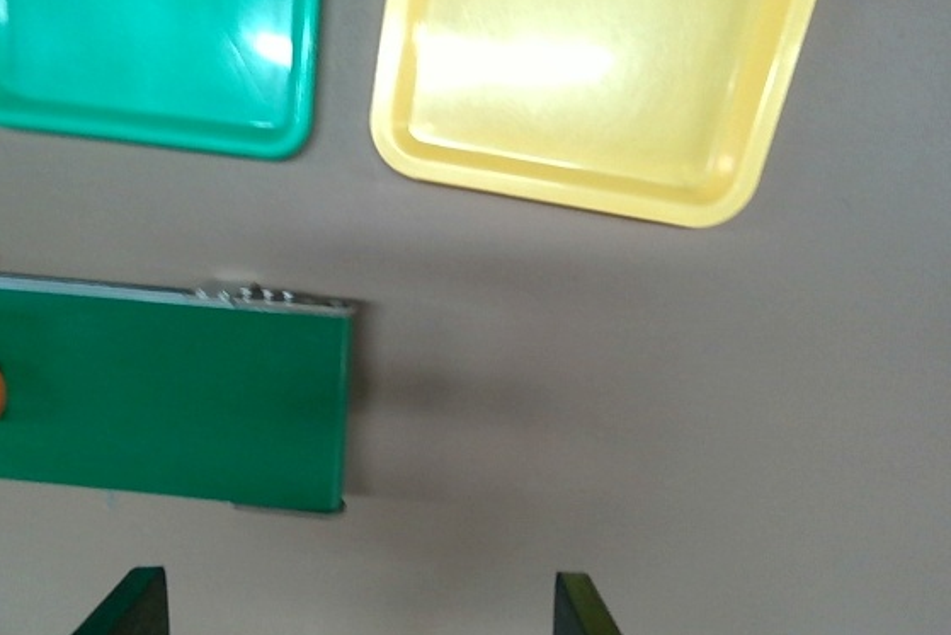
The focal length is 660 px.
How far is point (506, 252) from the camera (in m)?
0.491
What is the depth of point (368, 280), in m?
0.503
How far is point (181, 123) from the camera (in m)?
0.469
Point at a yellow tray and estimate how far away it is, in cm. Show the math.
Pixel: (592, 75)
Endpoints: (381, 31), (787, 85)
Size in the image = √((787 - 381)² + (85 - 31)²) = 410 px
Real size ≈ 27.1 cm
Distance = focal length × real size / size in the image = 660 × 27.1 / 410 = 43.6 cm
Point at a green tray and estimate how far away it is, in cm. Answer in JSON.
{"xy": [136, 40], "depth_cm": 46.3}
